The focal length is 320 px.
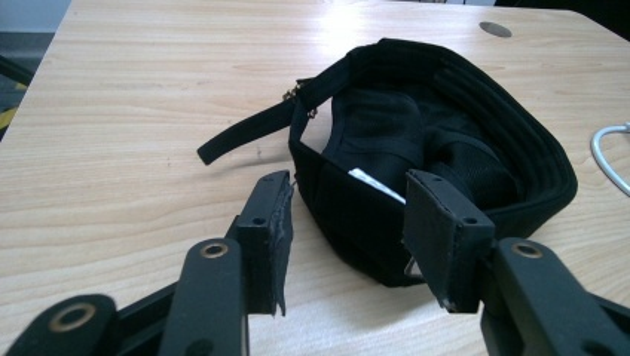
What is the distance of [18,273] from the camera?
0.16 metres

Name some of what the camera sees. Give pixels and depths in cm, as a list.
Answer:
- cap [446, 141]: 22.3 cm

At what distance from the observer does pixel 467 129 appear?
0.26 m

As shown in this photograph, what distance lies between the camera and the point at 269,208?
0.08 m

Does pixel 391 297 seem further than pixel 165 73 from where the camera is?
No

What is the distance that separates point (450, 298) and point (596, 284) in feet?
0.68

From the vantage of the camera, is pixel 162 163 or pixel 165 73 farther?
pixel 165 73

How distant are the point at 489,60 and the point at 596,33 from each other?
0.29 meters

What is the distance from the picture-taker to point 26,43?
123.9cm

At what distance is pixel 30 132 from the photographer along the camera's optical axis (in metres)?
0.23

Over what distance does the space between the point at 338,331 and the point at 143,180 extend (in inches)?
6.10

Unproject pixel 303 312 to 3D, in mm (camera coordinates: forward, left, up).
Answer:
(172, 6, -72)

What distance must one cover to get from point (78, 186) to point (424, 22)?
0.45 m

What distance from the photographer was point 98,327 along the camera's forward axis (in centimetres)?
5.1

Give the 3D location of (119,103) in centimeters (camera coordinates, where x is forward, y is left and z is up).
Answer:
(25.8, 15.7, 6.1)

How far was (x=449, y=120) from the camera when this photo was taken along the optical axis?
25.7 cm

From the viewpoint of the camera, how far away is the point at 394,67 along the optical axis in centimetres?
25.9

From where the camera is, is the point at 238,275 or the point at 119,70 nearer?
the point at 238,275
